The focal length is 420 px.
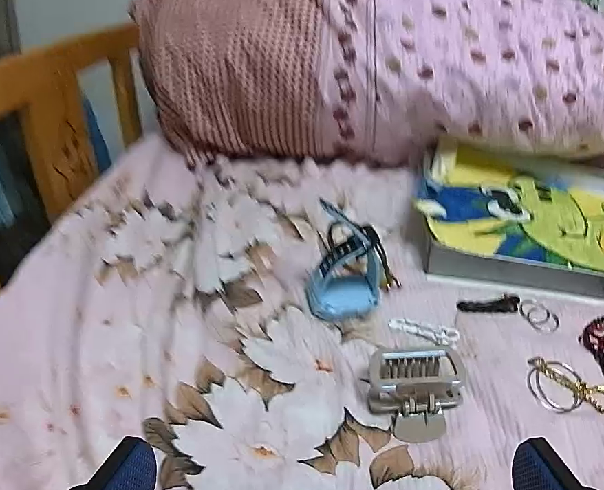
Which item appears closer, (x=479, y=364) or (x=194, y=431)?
(x=194, y=431)

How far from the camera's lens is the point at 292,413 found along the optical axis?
253 millimetres

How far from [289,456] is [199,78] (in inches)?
18.09

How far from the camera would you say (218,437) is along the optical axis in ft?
0.79

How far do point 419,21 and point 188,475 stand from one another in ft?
1.80

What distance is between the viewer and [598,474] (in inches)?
7.61

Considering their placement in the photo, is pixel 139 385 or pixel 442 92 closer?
pixel 139 385

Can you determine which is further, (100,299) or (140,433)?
(100,299)

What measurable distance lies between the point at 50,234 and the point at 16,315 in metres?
0.11

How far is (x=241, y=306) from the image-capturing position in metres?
0.34

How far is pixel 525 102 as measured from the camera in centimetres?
44.6

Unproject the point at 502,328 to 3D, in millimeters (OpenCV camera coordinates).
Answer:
(164, 64, 314)

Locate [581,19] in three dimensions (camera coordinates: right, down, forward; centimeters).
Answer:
(40.0, -36.4, 46.6)

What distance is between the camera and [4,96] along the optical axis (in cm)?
33.5

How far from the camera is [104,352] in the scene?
0.29 m

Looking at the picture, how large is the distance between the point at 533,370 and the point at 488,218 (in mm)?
221

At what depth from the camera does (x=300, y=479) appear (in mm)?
214

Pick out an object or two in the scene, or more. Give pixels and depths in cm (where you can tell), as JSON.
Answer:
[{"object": "rolled dotted quilt", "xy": [500, 64], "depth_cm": 44.6}, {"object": "small clear clip", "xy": [424, 330]}, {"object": "light blue watch", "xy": [342, 284], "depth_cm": 34.4}, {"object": "black hair clip", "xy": [486, 306], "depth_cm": 33.5}, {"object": "floral pink bedsheet", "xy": [53, 352], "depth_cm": 27.8}]
